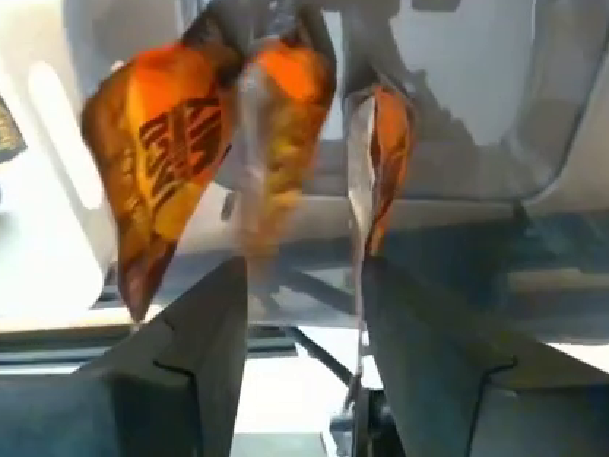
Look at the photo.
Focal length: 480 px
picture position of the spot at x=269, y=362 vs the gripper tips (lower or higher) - Lower
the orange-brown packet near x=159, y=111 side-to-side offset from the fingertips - Left: 4.1 centimetres
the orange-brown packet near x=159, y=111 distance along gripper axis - 5.2 centimetres
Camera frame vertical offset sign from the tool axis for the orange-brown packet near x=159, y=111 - Up
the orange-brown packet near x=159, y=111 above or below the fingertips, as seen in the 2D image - Above
